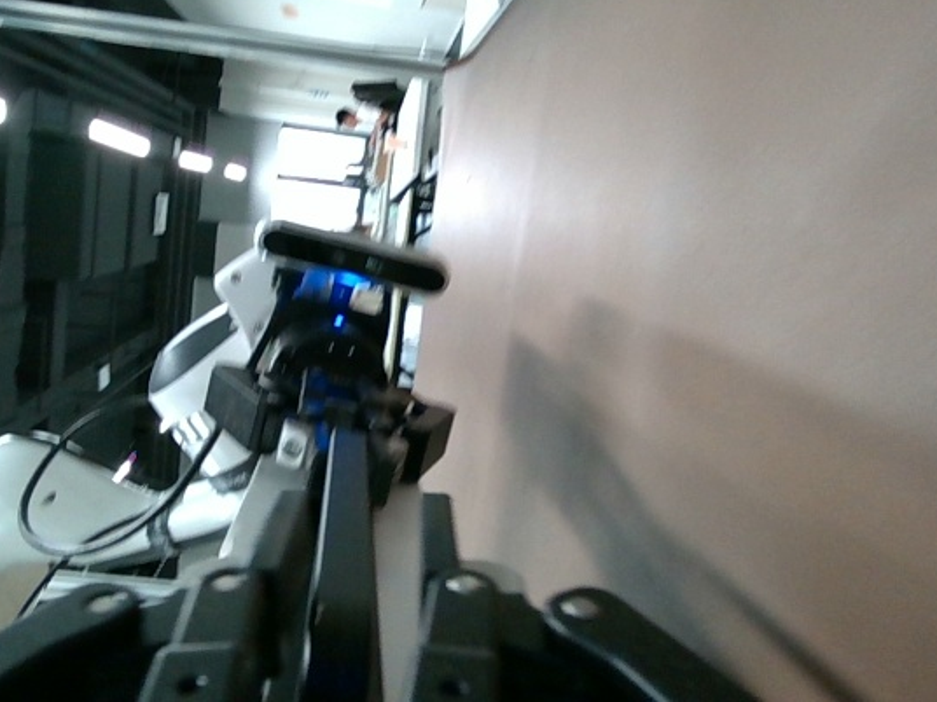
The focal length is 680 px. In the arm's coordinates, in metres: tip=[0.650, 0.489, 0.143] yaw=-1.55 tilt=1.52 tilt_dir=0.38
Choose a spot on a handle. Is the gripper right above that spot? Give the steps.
Handle: pixel (347, 536)
Where the gripper would land: (911, 574)
Offset right in the picture ≈ 0.016 m (measured in the arm's xy plane; from this camera angle, the point appears left of the landing spot)
Offset up in the picture ≈ -0.016 m (measured in the arm's xy plane; from this camera angle, the point appears above the landing spot)
Picture right, in the arm's axes = (cos(yaw), sin(yaw)) = (cos(-1.55), sin(-1.55)) = (0.021, -1.000)
Picture up, in the arm's axes = (-sin(yaw), cos(yaw)) = (1.000, 0.021)
Move = offset right × picture right + offset up × picture up = 0.016 × (0.021, -1.000) + (-0.016) × (1.000, 0.021) = (-0.016, -0.016) m
Goal = tip + move = (0.650, 0.489) + (-0.016, -0.016) = (0.634, 0.473) m
Distance to move = √((-0.016)² + (-0.016)²) = 0.023 m
Lined up (within 0.02 m)? 0.023 ≥ 0.02, so no
